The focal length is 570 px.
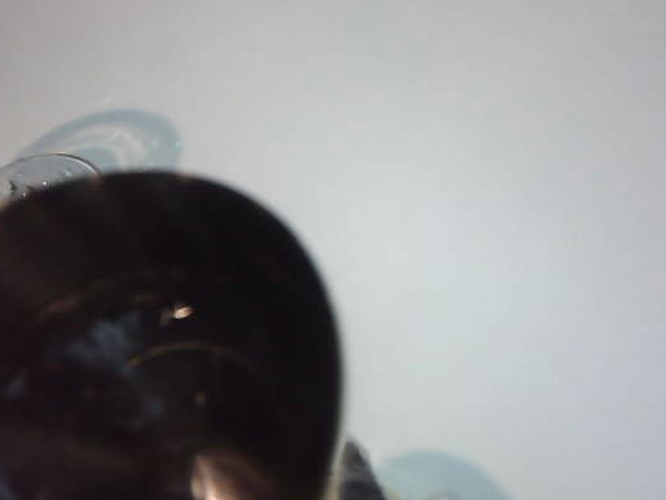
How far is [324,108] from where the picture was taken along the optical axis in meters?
0.248

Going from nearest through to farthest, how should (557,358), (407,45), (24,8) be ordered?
(557,358)
(407,45)
(24,8)

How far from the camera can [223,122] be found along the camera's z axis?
25.4 cm

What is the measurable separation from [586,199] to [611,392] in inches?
2.74

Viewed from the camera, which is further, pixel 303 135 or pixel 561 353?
pixel 303 135

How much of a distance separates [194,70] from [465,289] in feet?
0.587

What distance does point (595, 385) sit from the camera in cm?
16.0

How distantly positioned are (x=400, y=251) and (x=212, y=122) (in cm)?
11.3

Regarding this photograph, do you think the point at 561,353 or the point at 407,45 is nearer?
the point at 561,353

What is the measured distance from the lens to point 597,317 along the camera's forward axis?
172 mm

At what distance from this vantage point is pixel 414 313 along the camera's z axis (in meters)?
0.183

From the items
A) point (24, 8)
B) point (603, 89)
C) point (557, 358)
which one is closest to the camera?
point (557, 358)

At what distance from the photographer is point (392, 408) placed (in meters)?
0.166

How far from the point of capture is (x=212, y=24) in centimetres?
30.4

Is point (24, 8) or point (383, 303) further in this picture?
point (24, 8)

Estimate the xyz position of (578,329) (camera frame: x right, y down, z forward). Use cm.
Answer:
(7.3, 2.4, 17.1)

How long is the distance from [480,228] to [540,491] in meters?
0.085

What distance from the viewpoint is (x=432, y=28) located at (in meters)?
0.269

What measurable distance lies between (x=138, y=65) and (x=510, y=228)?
20.6 cm

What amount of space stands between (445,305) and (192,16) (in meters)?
0.225

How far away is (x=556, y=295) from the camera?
0.584 ft

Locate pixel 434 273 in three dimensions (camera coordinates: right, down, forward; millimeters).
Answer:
(34, 8, 190)

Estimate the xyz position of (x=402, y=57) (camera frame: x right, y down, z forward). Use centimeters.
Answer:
(3.2, -8.9, 26.1)
